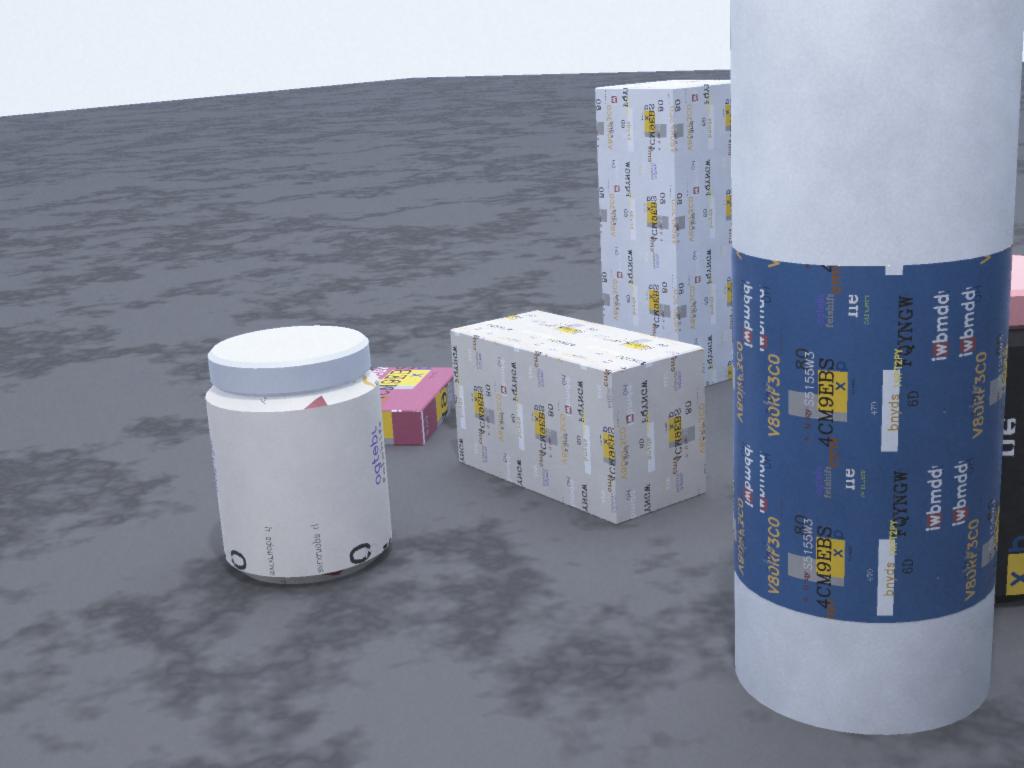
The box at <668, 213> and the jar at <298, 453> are 332 mm apart.
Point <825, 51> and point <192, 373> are 651 mm apart.
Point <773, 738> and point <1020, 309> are 183 mm apart.
